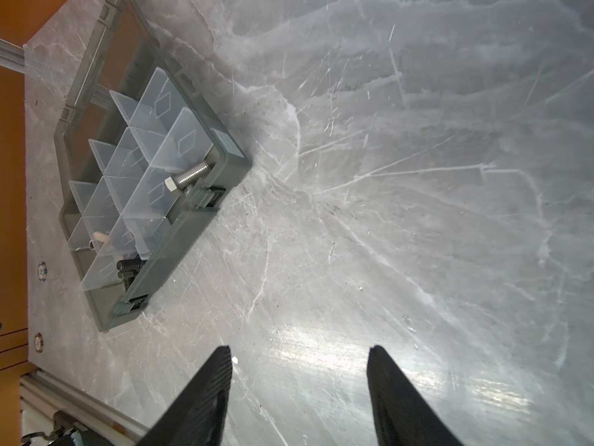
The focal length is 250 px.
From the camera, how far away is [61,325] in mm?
508

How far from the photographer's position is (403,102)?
199 mm

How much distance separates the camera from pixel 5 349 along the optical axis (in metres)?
0.60

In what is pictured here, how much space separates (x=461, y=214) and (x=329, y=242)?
106 millimetres

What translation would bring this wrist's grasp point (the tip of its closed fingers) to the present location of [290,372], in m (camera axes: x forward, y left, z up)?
(0.158, 0.007, -0.091)

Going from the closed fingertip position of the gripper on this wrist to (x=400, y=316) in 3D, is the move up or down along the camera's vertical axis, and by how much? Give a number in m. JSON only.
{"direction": "down", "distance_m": 0.023}

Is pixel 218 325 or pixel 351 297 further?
pixel 218 325

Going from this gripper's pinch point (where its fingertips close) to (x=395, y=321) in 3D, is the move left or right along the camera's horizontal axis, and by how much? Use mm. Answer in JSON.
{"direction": "right", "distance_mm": 80}

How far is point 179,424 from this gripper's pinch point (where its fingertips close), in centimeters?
4.4

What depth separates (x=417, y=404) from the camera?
6.6 cm

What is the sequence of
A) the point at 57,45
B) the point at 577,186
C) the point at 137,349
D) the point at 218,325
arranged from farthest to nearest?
the point at 57,45, the point at 137,349, the point at 218,325, the point at 577,186

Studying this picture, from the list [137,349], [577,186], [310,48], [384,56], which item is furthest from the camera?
[137,349]

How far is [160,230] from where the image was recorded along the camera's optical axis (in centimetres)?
31.6

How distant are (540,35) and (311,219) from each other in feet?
0.66

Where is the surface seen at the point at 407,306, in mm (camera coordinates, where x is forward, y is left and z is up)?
(201, -88, -62)

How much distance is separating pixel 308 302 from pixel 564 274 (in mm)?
184

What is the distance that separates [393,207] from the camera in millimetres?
204

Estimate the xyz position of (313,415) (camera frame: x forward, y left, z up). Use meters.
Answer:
(0.243, -0.016, -0.172)

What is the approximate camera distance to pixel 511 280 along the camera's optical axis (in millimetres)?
169

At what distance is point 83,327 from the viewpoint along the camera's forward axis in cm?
46.3

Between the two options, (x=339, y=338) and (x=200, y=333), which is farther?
(x=200, y=333)

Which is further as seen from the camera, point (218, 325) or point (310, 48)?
point (218, 325)

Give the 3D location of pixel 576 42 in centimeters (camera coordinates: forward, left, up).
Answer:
(15.1, -17.4, 10.5)

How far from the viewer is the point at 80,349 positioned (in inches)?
18.55

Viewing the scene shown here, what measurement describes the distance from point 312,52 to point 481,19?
13.5cm

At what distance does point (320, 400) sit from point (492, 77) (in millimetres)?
284

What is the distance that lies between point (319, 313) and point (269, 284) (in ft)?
0.20
